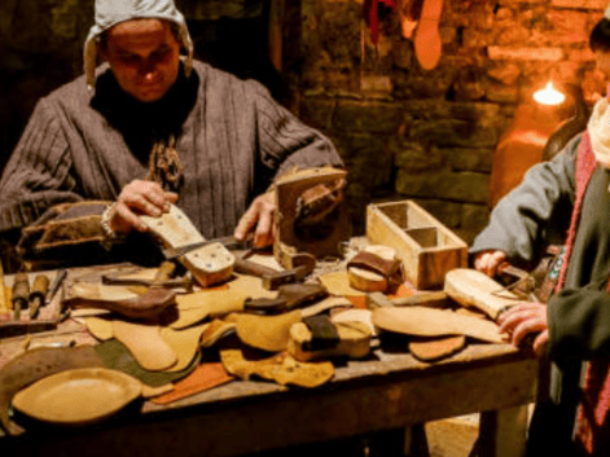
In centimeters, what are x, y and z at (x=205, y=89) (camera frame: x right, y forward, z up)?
(-43, 321, 61)

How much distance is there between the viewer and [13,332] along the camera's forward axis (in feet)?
7.03

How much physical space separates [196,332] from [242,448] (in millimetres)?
363

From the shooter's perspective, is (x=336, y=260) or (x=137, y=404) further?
(x=336, y=260)

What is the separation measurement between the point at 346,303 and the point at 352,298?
0.07 meters

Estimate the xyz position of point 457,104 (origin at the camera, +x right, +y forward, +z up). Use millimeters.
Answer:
(957, 4457, 779)

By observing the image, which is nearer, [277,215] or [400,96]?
[277,215]

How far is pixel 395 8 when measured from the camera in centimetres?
437

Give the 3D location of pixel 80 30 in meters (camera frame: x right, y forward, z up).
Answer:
(-1.91, 6.39, 1.70)

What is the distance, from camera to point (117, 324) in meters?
2.15

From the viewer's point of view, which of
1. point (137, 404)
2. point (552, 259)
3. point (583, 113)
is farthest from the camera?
point (583, 113)

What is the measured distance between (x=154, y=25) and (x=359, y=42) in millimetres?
1987

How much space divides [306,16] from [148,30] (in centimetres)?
202

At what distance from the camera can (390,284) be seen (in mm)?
2311

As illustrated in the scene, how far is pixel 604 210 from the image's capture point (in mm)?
2026

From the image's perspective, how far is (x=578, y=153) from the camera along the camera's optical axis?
7.63 ft

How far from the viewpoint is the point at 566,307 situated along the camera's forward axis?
1811 millimetres

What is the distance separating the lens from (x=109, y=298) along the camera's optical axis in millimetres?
2224

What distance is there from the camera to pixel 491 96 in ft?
14.3

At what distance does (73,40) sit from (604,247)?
18.1 ft

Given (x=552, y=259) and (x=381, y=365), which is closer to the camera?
(x=381, y=365)

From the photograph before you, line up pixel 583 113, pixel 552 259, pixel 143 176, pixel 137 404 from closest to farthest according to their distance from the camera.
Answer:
pixel 137 404 → pixel 552 259 → pixel 143 176 → pixel 583 113

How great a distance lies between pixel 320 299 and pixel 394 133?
8.52 ft
